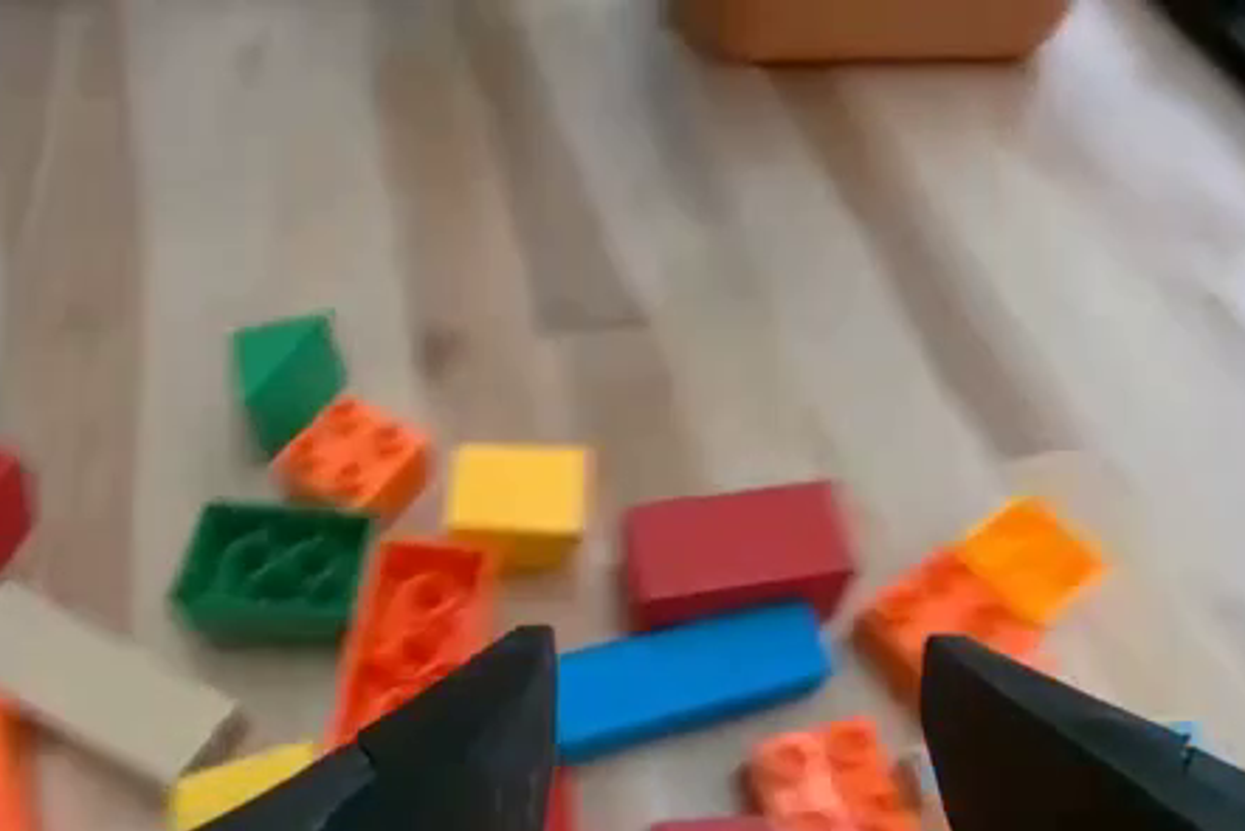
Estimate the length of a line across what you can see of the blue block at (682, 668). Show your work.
Actual span ≈ 2.5 cm
Edges: (671, 630), (699, 725)
Apparent span = sqrt((699 - 671)^2 + (725 - 630)^2) = 99 px
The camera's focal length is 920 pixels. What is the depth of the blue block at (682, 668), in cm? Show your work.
Depth = focal length * actual span / apparent span = 920 * 2.5 / 99 = 23.2 cm
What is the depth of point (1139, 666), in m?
0.263
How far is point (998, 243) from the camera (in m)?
0.362
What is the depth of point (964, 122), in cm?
40.7
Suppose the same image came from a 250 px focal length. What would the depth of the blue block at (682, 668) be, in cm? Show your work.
Depth = focal length * actual span / apparent span = 250 * 2.5 / 99 = 6.3 cm
